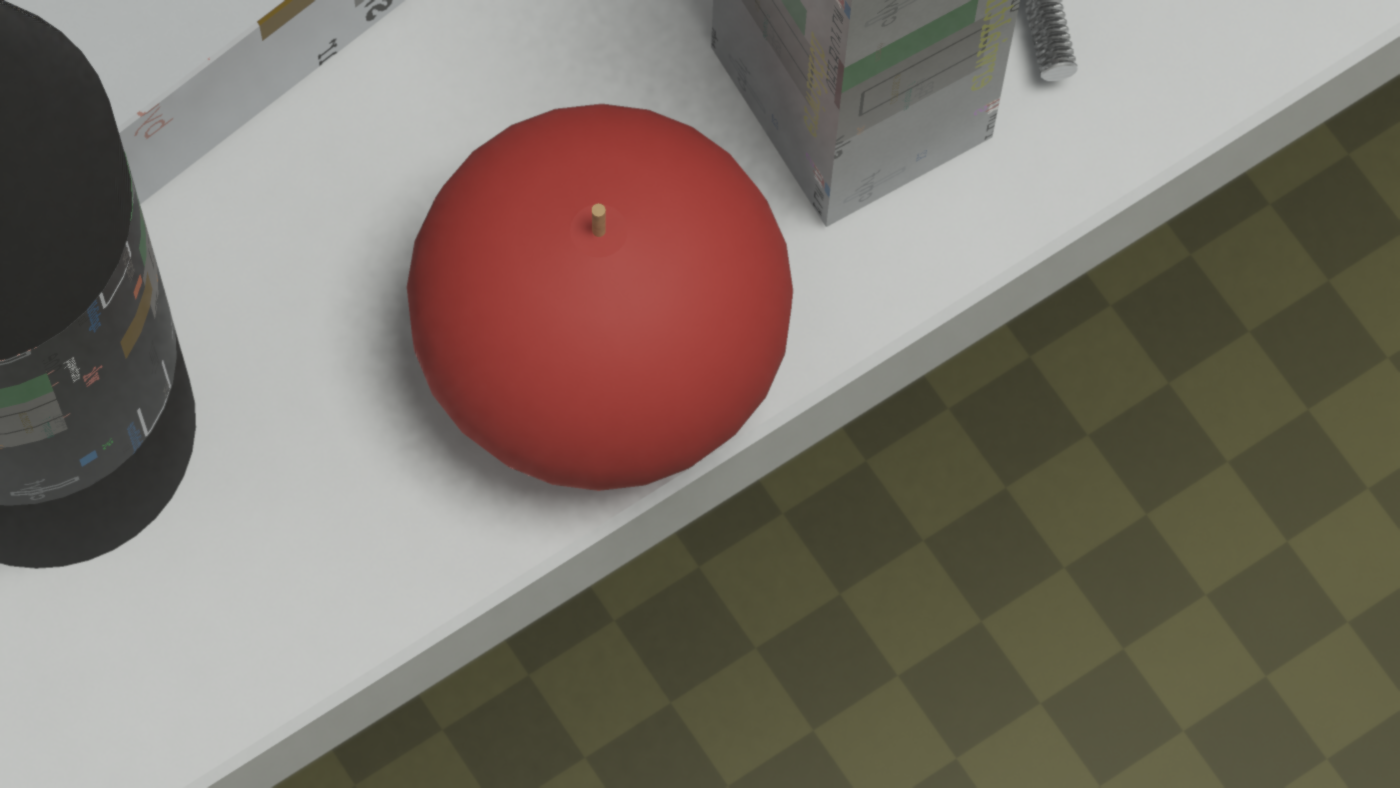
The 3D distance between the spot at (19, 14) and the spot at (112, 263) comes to five centimetres.
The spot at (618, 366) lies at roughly seventy-nine centimetres from the camera.
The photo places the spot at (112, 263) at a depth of seventy-three centimetres.
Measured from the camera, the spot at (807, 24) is eighty centimetres away.
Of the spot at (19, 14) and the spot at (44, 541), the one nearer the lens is the spot at (19, 14).
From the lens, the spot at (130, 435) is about eighty centimetres away.
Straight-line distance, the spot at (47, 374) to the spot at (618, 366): eleven centimetres.
